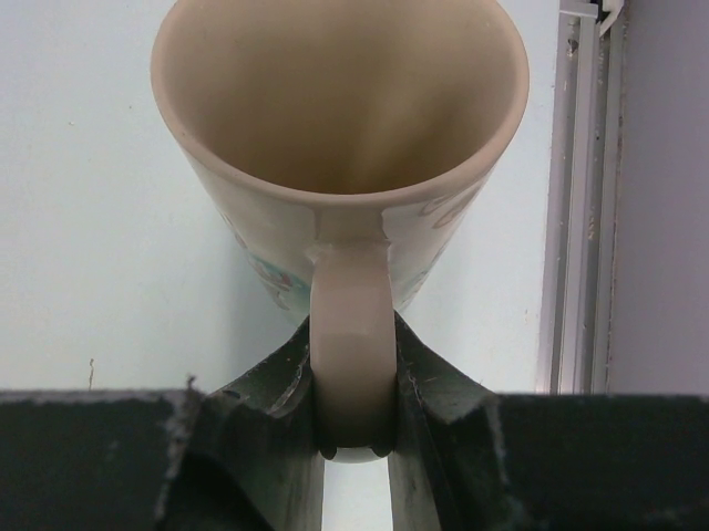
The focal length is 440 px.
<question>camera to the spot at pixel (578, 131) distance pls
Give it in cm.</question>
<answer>27.1 centimetres</answer>
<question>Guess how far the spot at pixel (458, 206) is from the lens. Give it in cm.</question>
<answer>10.4 centimetres</answer>
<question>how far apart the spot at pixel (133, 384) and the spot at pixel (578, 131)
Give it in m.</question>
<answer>0.301 metres</answer>
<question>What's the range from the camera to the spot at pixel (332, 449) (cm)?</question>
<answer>9.6 centimetres</answer>
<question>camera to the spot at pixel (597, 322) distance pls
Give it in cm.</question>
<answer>26.4 centimetres</answer>
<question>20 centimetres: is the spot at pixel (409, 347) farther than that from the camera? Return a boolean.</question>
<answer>false</answer>
